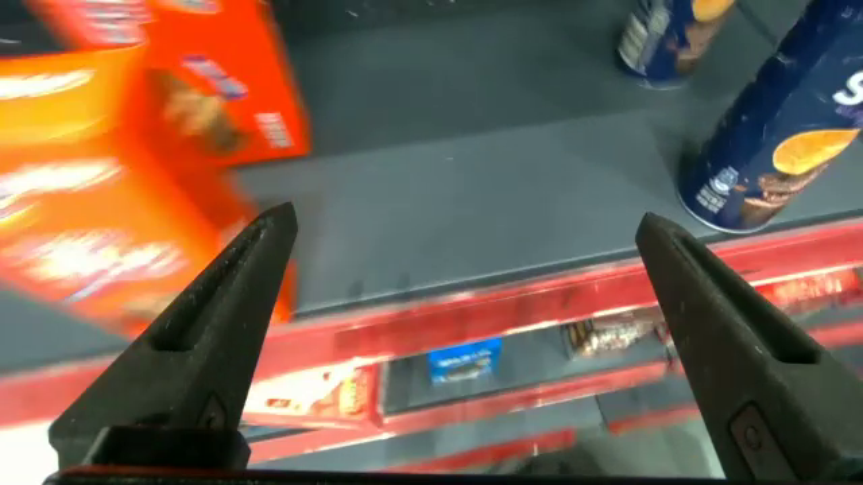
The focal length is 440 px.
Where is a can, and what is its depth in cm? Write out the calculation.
Location: (792, 120)
Endpoints: (747, 85), (836, 154)
Apparent size = sqrt((836 - 747)^2 + (154 - 85)^2) = 113 px
Real size ≈ 5.7 cm
Depth = focal length * real size / apparent size = 440 * 5.7 / 113 = 22.2 cm
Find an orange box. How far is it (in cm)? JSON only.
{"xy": [124, 213], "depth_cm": 17.1}
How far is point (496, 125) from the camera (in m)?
0.36
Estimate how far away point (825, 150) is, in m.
0.23
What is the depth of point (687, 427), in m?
1.07
